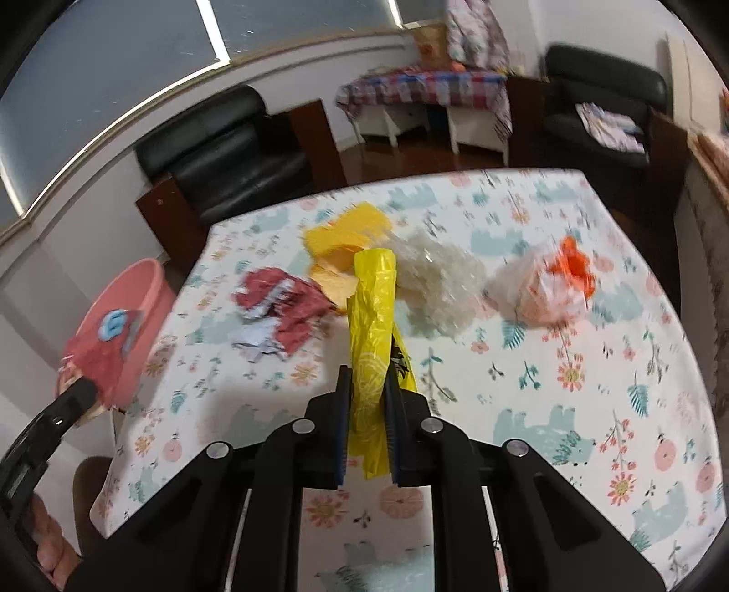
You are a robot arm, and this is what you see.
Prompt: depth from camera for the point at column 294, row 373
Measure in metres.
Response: approximately 0.191 metres

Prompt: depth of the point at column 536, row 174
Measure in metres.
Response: approximately 0.272 metres

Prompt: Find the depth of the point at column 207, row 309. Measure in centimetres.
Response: approximately 26.3 centimetres

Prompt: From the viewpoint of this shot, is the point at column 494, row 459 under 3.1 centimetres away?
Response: no

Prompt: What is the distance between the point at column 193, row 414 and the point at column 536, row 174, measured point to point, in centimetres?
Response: approximately 43.5 centimetres

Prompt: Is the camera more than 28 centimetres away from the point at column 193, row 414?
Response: no

